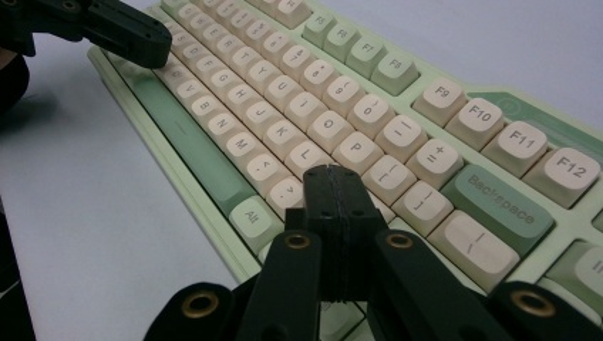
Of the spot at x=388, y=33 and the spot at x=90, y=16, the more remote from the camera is the spot at x=388, y=33.
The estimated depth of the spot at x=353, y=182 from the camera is 0.10 metres.
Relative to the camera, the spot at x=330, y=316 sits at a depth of 0.11 metres.
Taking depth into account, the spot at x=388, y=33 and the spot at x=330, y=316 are 0.19 metres apart.
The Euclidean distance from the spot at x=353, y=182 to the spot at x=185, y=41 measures 0.17 metres.
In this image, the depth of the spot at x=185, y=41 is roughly 0.21 metres.
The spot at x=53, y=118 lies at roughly 0.23 metres from the camera.
